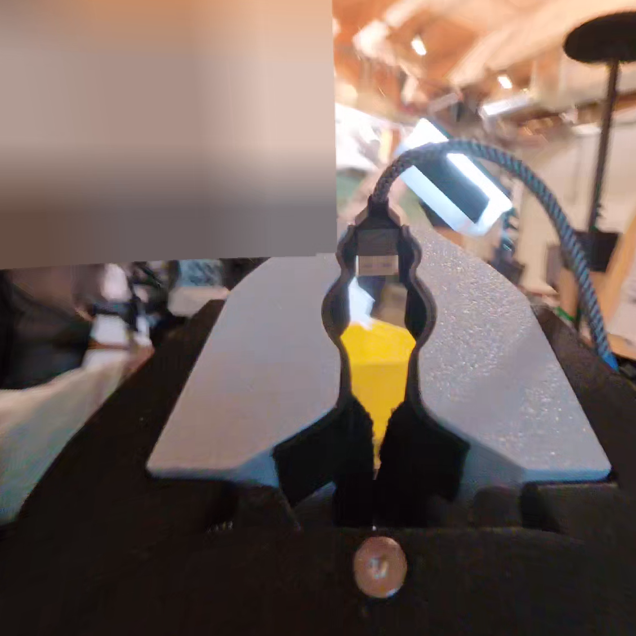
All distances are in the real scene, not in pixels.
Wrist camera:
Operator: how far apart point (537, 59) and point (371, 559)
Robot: 504.1 centimeters.
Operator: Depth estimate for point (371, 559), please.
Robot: 5.6 centimeters.
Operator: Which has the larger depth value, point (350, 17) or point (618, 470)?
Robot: Point (350, 17).
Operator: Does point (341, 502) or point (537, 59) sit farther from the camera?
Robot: Point (537, 59).
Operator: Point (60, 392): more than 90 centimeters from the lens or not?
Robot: No.
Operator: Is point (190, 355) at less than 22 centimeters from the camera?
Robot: Yes.
